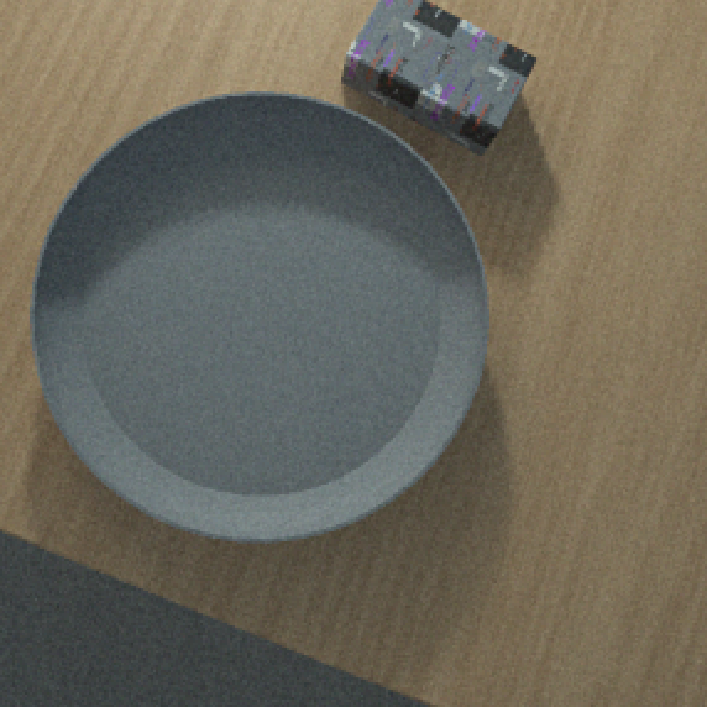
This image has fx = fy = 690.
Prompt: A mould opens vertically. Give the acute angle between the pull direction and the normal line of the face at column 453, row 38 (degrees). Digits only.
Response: 0

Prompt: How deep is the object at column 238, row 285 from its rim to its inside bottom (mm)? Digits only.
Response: 22

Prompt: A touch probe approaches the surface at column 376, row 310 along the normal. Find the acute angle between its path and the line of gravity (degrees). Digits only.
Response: 0

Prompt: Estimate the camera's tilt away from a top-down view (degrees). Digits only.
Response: 9

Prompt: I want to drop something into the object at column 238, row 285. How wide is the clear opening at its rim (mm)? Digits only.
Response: 223

